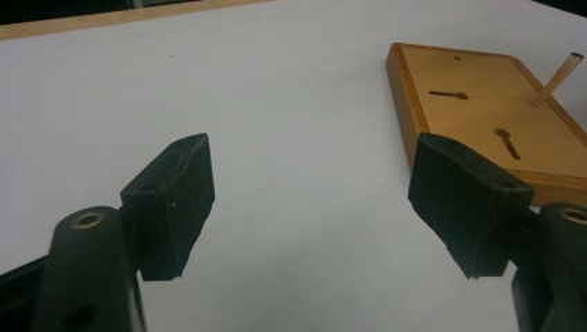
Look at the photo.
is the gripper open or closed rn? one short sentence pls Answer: The gripper is open.
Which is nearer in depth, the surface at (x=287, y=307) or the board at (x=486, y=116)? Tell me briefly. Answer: The surface at (x=287, y=307) is closest.
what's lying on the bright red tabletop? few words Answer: Tabletop's white, not red; a wooden frame.
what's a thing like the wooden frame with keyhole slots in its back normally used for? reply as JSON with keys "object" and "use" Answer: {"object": "wooden frame with keyhole slots", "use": "displaying a picture or photo"}
